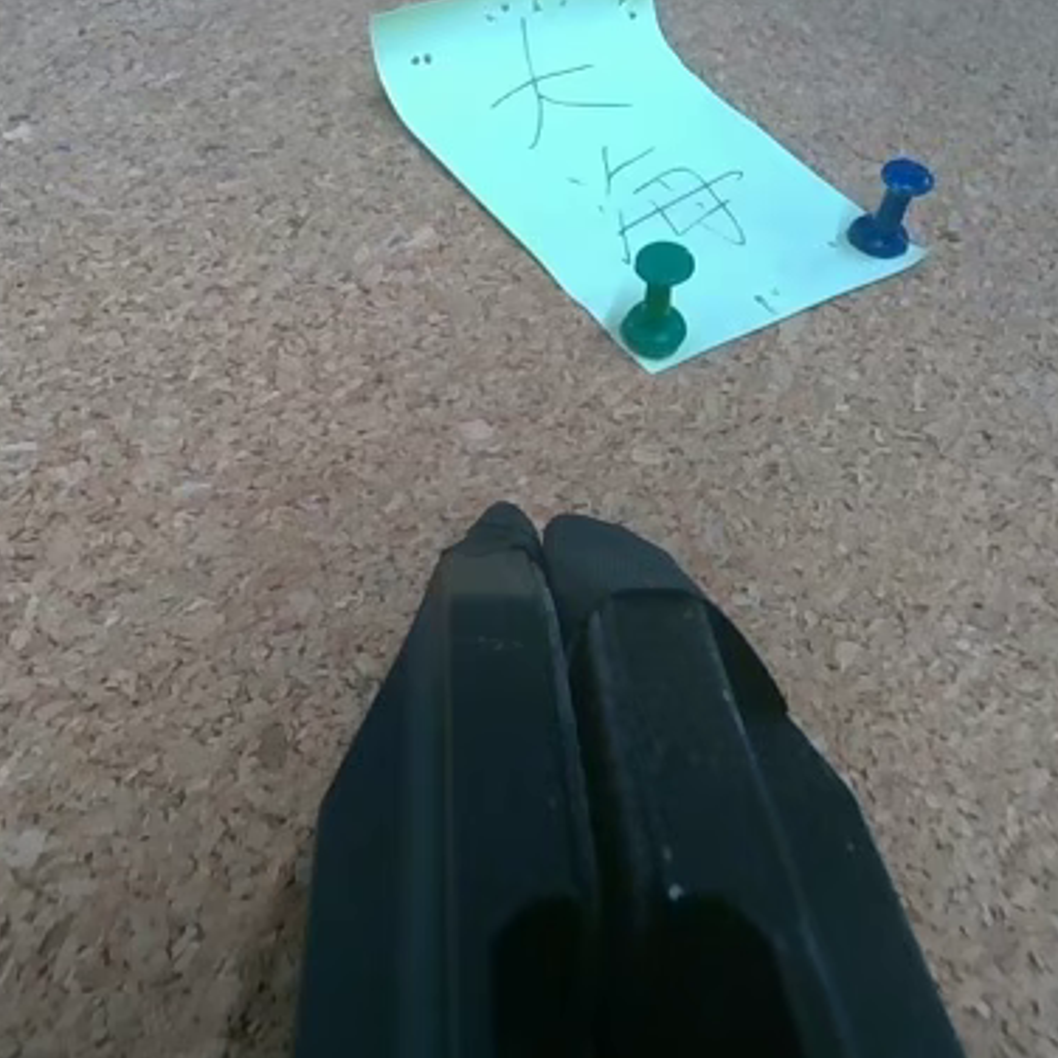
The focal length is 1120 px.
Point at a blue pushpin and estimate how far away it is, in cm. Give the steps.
Pixel: (896, 206)
Opposite edges: (869, 255), (916, 162)
Size in pixels = sqrt((916 - 869)**2 + (255 - 162)**2) = 104 px
Physical size ~ 1.3 cm
Distance = focal length * physical size / size in pixels = 1120 * 1.3 / 104 = 14.0 cm
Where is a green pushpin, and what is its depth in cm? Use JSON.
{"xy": [657, 302], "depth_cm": 13.0}
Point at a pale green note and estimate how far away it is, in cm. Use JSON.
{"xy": [637, 147], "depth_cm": 16.5}
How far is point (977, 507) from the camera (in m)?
0.121
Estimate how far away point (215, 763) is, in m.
0.094
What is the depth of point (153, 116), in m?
0.161
